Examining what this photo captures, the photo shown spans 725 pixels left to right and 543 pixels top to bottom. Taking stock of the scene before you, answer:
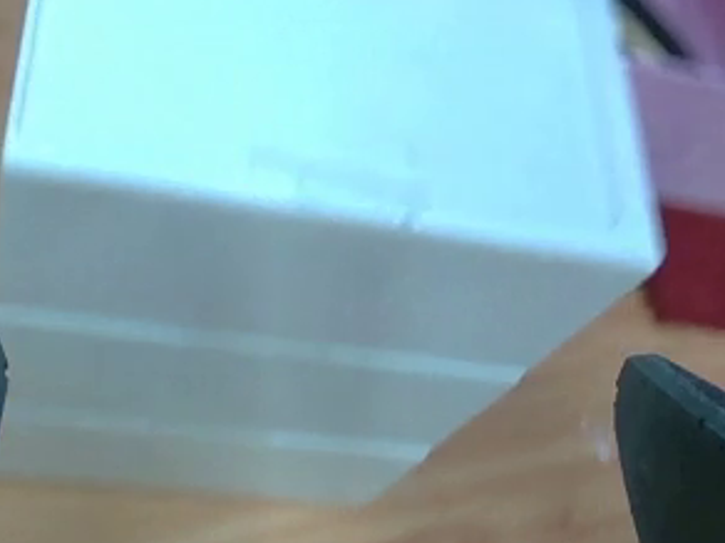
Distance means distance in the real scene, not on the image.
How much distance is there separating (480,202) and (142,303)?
0.097 m

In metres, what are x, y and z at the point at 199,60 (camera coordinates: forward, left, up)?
(0.269, 0.042, 0.054)

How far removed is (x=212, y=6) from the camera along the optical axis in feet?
0.915

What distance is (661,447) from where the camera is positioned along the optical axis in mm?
133

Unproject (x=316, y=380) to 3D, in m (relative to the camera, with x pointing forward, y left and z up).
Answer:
(0.349, 0.015, -0.035)

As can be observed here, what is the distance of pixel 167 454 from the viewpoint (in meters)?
0.412

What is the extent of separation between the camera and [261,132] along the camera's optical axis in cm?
26.5

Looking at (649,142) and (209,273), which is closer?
(209,273)

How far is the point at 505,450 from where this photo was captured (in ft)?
1.722

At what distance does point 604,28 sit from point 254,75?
0.114m

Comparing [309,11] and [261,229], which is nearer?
[261,229]

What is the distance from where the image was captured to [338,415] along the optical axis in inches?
14.89

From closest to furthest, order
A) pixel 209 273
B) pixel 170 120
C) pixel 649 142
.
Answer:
pixel 170 120
pixel 209 273
pixel 649 142

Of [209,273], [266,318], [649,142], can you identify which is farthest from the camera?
[649,142]

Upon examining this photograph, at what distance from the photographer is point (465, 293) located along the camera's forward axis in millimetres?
298

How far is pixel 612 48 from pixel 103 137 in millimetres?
156

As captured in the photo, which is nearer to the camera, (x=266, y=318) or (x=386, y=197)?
(x=386, y=197)

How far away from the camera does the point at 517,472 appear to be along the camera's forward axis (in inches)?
20.52

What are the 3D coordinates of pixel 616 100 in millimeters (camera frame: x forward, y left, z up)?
(309, -72, 49)

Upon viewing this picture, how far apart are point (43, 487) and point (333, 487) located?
0.397 feet

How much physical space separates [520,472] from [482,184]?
0.273 meters

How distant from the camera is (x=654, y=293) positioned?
1.939 ft

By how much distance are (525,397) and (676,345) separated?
0.104 m
